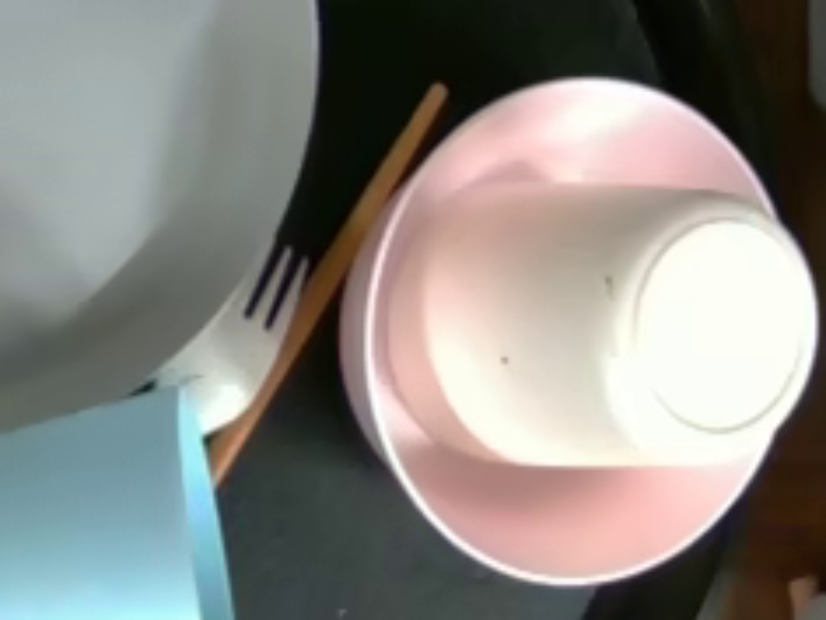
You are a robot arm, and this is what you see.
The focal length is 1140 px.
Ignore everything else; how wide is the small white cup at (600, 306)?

6.1 cm.

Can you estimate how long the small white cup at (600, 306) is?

9.4 cm.

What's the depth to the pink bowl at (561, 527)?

28.4 cm.

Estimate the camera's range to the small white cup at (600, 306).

23.5 cm.

